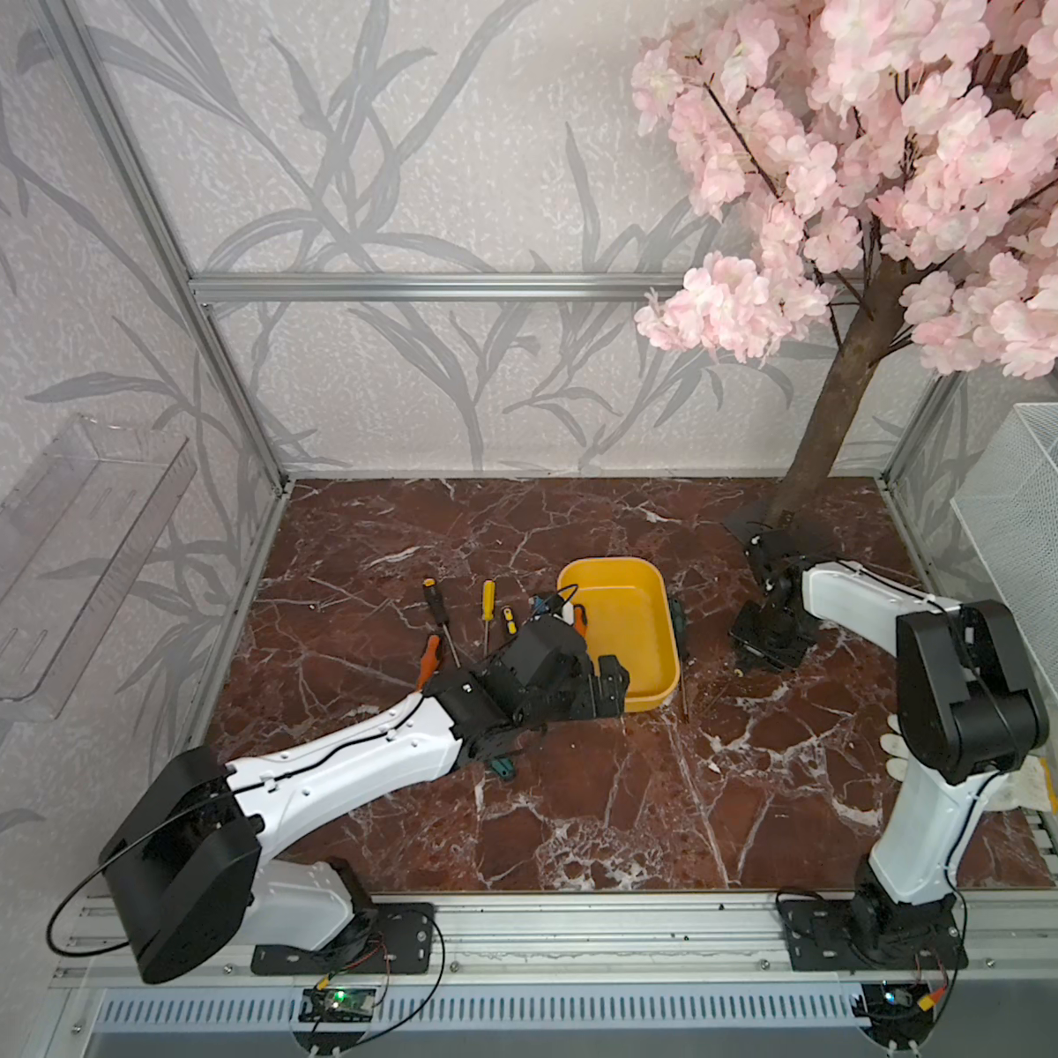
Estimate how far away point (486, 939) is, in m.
0.76
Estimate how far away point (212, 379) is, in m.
1.06
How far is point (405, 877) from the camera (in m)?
0.79
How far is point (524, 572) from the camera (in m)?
1.09
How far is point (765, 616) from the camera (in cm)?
84.2
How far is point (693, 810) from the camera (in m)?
0.84
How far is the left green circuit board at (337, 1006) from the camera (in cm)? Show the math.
Real size ≈ 8.0 cm
Opposite edges: (301, 1004), (373, 1008)
Apparent size = √((373 - 301)² + (1008 - 1004)²) = 72 px
Focal length ≈ 650 px
Distance = focal length · real size / apparent size = 650 · 8.0 / 72 = 72.2 cm
